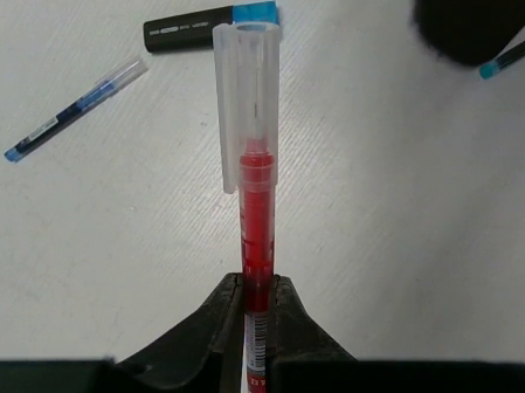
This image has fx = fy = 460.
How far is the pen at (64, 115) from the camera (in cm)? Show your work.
Physical size ≈ 14.0 cm
Edge pixels: (6, 157), (142, 62)
Size in pixels = sqrt((142 - 6)^2 + (157 - 62)^2) = 166 px
Depth = focal length * physical size / size in pixels = 460 * 14.0 / 166 = 38.8 cm
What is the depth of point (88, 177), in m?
0.381
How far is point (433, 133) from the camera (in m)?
0.341
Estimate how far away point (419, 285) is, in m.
0.350
